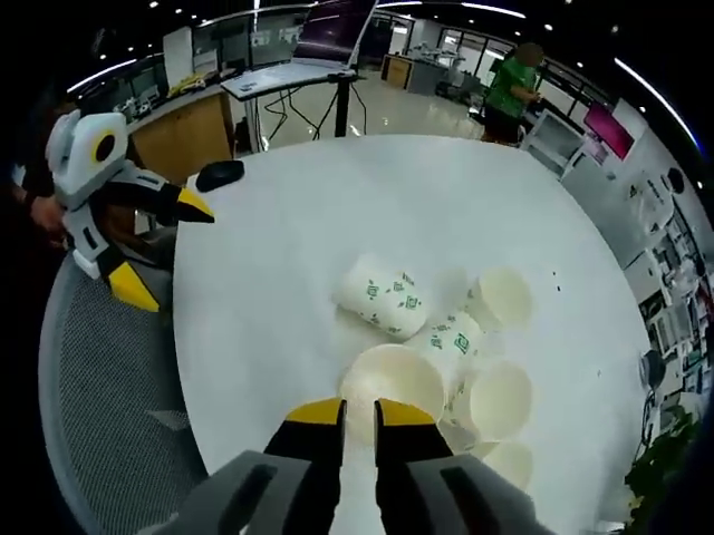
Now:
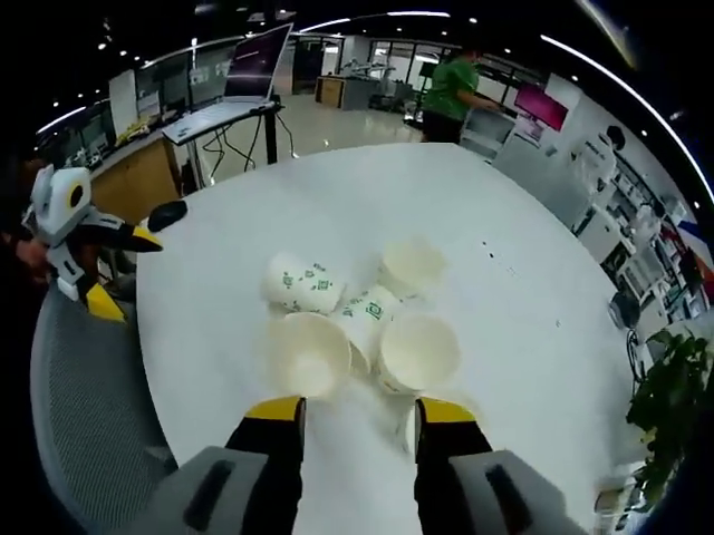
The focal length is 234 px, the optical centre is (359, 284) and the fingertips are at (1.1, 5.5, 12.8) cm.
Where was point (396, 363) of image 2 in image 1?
[480, 412]
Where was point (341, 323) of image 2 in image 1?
[432, 357]
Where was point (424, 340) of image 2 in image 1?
[507, 388]
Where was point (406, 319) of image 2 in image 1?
[496, 365]
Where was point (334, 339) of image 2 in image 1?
[432, 384]
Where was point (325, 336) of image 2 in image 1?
[425, 379]
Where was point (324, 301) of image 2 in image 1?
[409, 322]
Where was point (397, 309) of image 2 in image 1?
[481, 342]
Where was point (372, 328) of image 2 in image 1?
[457, 363]
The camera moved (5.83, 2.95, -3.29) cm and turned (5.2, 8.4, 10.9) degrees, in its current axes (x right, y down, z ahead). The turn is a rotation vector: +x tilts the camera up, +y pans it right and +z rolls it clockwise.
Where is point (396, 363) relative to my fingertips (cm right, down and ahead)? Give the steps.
In image 1: (480, 412)
Lens distortion: too large to triangulate
Estimated depth ≈ 17.7 cm
Right of the camera ≈ 3.0 cm
Down from the camera ≈ 6.4 cm
From the fingertips = (right, down, depth) - fingertips = (3.0, 6.4, 17.7) - (1.1, 5.5, 12.8) = (1.9, 0.9, 4.9) cm
Would closing now pinch that exact spot? no
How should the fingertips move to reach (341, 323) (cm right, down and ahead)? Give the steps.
In image 1: (432, 357)
Lens distortion: small
With the camera's turn undone = (432, 357) rotated by (-5.2, -8.4, -10.9) degrees = (412, 366)
Shift in x = 412 - 341 = 71 px
Pixels from centre = 412 - 359 = 53 px
Depth = (focal length × move right - pixels from centre × move ahead) / shift = (234 × 5.83 - 53 × (-3.29)) / 71 = (1364.22 - (-174.37)) / 71 = 1538.59 / 71 = 21.7 cm
Right of the camera = (x - centre x) × depth / focal length = (341 - 359) × 21.7 / 234 = -1.7 cm
Down from the camera = (y - centre y) × depth / focal length = (323 - 284) × 21.7 / 234 = 3.6 cm
From the fingertips = (right, down, depth) - fingertips = (-1.7, 3.6, 21.7) - (1.1, 5.5, 12.8) = (-2.8, -1.9, 8.9) cm
Would closing now pinch that exact spot? no
